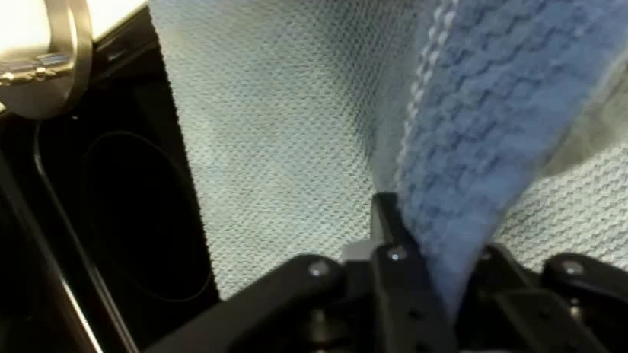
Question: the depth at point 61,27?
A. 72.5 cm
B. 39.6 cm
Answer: B

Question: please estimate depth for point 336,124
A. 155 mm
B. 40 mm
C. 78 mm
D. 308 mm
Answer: D

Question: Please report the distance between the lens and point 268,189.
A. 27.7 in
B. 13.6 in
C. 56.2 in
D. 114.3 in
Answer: B

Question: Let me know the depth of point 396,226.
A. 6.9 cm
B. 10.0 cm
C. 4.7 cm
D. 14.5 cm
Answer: D

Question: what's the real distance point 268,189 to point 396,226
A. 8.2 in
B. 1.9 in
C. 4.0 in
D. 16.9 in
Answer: A

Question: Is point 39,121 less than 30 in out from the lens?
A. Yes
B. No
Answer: A

